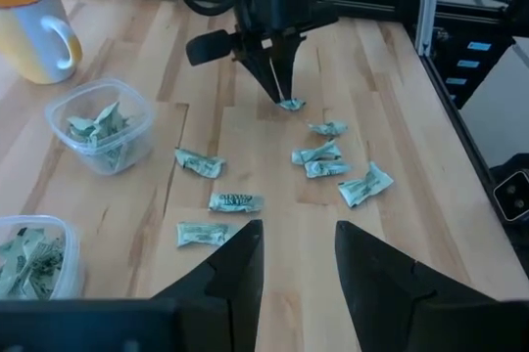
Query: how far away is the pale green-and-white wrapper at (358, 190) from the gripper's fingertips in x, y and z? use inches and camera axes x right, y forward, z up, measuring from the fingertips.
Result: (3.3, 9.2, 0.3)
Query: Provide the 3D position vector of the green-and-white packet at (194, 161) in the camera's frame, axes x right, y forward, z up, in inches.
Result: (-3.2, 13.3, 0.7)
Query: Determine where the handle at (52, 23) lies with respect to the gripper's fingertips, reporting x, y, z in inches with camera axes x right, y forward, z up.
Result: (-9.7, 9.0, 7.3)
